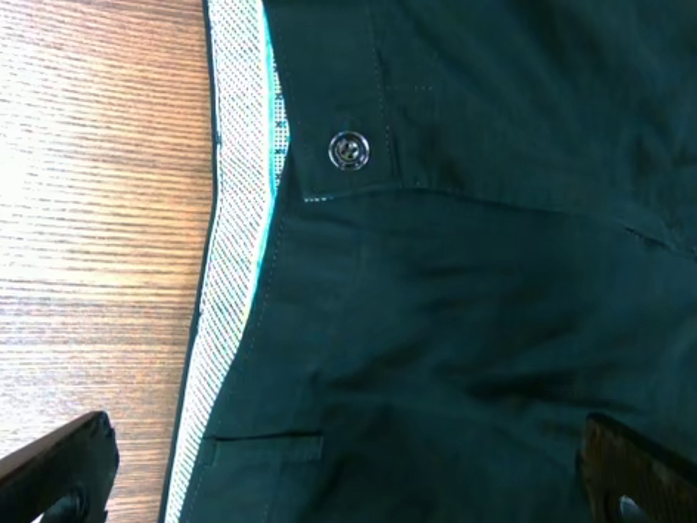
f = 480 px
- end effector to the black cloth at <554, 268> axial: 14 cm.
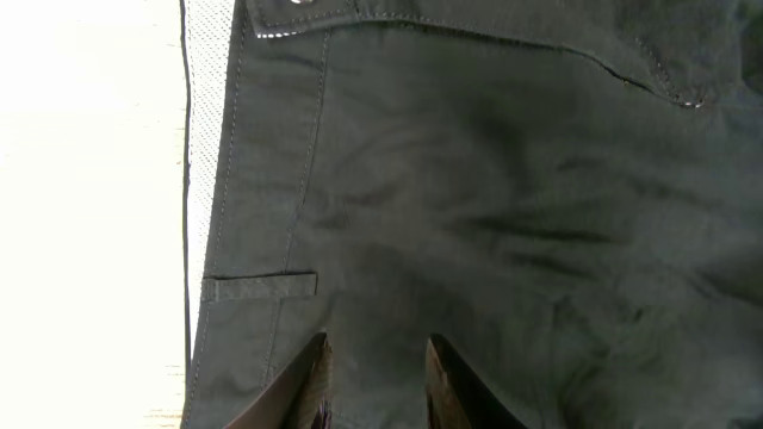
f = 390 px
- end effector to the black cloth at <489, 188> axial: 11 cm.
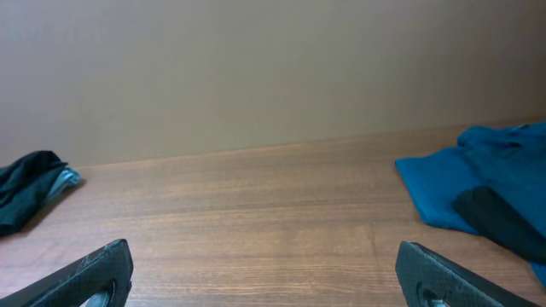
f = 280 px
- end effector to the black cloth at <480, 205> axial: 21 cm.
